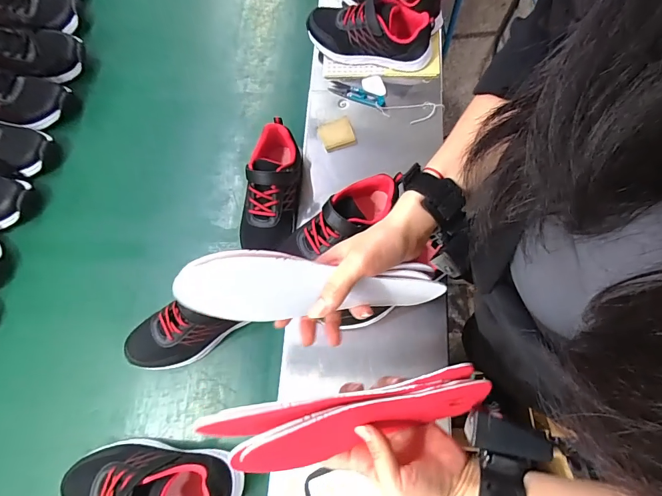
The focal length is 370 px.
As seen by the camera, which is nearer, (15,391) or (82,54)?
(15,391)

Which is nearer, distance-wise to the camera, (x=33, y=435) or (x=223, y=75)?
(x=33, y=435)

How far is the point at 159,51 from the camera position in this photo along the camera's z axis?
799mm

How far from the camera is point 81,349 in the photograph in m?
0.63

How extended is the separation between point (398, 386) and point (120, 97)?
78.4 centimetres

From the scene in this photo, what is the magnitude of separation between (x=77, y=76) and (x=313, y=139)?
49.8 centimetres

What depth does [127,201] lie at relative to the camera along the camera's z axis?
684mm

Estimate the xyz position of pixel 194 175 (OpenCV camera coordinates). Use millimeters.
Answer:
(-237, -128, 692)

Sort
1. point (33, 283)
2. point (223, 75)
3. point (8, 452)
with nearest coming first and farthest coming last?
point (8, 452)
point (33, 283)
point (223, 75)

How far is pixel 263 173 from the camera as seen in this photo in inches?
22.10

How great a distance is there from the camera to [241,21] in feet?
2.58

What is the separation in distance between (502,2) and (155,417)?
1.79 m

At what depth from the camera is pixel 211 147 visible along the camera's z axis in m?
0.71

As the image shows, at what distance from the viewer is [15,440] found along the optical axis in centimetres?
60.1

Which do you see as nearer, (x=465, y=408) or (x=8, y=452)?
(x=465, y=408)

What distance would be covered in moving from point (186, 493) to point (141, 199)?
46.3cm

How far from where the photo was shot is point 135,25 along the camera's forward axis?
2.769 feet

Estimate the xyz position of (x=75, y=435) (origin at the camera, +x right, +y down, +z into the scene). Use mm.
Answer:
(-370, 275, 593)

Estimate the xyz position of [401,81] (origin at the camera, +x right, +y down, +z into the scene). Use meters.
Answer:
(0.133, -0.310, 0.684)

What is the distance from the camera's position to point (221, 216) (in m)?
0.66

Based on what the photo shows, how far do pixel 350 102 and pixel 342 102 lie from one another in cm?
1.6

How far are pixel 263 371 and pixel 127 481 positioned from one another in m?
0.20

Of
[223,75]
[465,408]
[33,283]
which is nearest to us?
[465,408]
